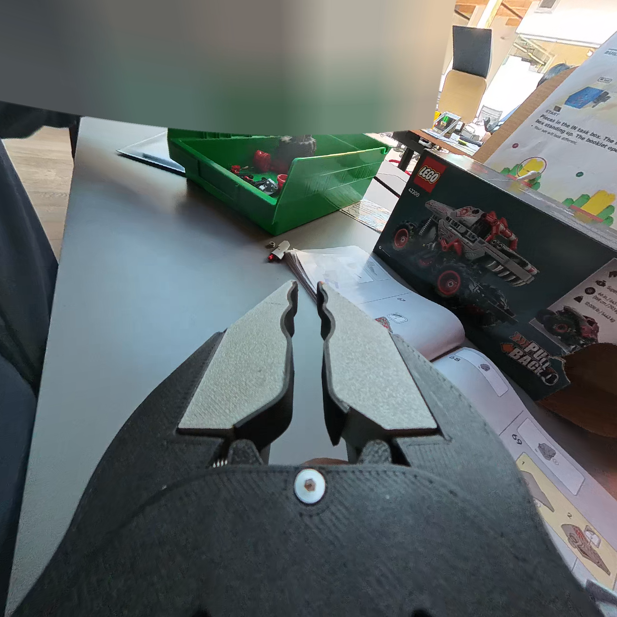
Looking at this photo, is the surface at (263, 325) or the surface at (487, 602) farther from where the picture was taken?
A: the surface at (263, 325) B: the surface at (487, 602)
A
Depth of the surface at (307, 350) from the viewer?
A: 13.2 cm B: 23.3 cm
B
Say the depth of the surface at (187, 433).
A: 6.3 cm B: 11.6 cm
A
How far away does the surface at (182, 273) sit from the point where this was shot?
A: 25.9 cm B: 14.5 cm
A
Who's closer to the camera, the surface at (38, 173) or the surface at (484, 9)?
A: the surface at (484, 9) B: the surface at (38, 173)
B
